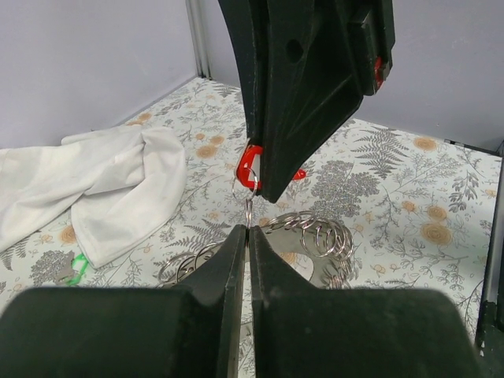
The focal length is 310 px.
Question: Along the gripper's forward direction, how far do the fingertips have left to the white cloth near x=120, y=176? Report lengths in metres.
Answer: 0.255 metres

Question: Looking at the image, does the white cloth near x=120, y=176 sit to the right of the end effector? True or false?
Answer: false

